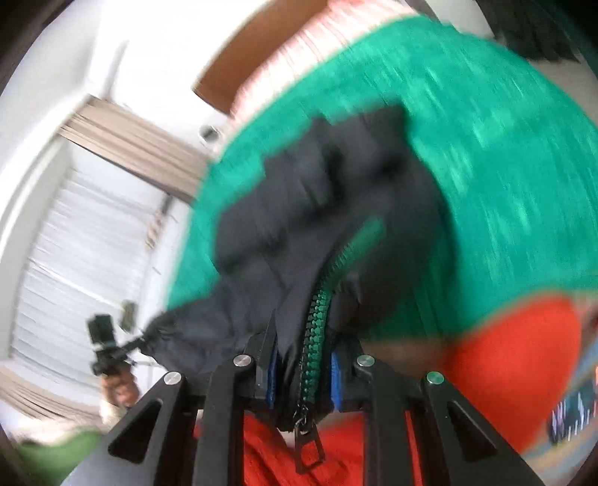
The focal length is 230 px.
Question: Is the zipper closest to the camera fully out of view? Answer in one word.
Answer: No

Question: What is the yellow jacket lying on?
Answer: The jacket is black, not yellow; it's on a green bedspread.

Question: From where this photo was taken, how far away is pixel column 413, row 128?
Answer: Approximately 0.31 m

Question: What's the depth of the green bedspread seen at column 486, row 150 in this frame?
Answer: Approximately 0.21 m

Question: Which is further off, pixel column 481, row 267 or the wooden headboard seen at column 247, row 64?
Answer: The wooden headboard seen at column 247, row 64

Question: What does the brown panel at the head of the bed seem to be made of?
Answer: It seems to be made of wood.

